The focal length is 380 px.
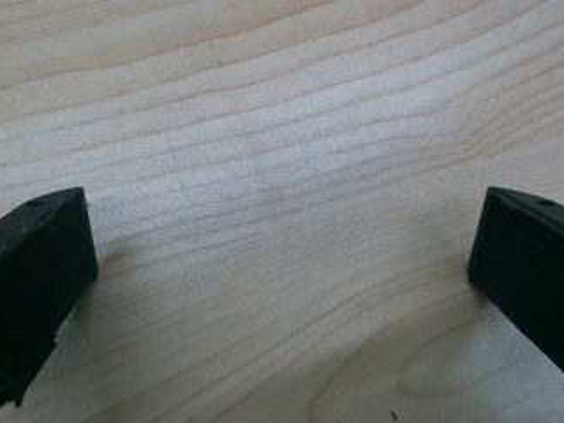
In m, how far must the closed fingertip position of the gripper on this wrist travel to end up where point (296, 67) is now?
0.05

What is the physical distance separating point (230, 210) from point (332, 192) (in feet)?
0.09

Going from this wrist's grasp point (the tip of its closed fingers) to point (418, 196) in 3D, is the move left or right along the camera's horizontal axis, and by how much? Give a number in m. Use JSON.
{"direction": "right", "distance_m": 0.036}

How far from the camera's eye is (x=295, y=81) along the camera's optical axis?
12.0 cm

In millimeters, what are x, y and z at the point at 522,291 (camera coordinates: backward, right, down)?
(-76, 46, 15)

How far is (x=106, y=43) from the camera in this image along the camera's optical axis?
4.73 inches

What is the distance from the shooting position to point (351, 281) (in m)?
0.10

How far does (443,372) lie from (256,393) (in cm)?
4.5

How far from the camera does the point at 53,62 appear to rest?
116mm

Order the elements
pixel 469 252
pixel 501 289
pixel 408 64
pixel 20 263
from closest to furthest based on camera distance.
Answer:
1. pixel 20 263
2. pixel 501 289
3. pixel 469 252
4. pixel 408 64

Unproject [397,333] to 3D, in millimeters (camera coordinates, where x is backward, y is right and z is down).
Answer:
(-95, 28, 30)

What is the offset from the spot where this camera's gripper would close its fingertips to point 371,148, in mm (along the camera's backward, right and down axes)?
(-1, 24, -20)

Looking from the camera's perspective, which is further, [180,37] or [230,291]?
[180,37]

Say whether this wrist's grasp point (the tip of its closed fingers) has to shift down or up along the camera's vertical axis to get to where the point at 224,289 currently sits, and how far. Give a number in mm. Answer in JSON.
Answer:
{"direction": "down", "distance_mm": 18}

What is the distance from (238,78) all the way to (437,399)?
10.3cm

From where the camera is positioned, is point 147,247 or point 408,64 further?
point 408,64

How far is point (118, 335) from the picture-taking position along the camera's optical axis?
89 millimetres

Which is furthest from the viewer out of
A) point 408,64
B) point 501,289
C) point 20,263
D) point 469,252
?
point 408,64

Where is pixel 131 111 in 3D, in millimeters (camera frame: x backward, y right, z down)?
(-111, -45, -30)

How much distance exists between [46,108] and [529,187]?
143mm

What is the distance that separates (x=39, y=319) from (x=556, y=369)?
11.4 centimetres

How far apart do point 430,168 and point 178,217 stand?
7.2 centimetres

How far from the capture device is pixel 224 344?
0.298 feet

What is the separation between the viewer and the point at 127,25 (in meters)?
0.12

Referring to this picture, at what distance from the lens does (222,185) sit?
0.345 feet

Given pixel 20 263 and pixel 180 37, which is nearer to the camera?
pixel 20 263

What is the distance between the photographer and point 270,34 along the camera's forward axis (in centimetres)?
12.6
